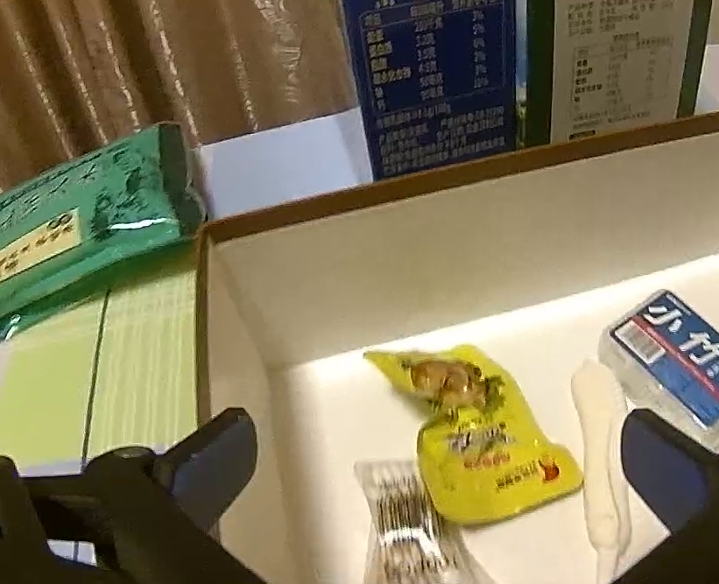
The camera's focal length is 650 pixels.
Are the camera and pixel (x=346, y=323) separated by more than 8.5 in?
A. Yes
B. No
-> A.
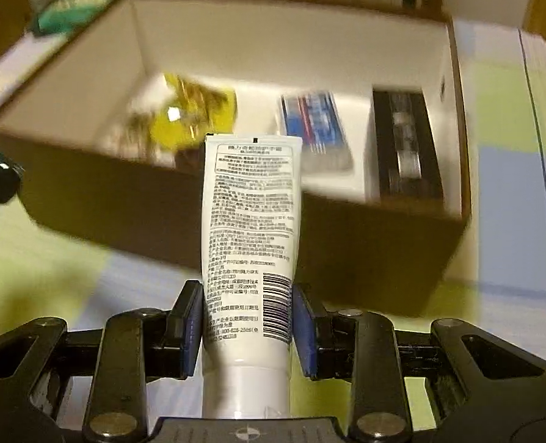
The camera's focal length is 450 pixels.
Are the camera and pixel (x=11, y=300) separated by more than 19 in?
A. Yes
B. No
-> B.
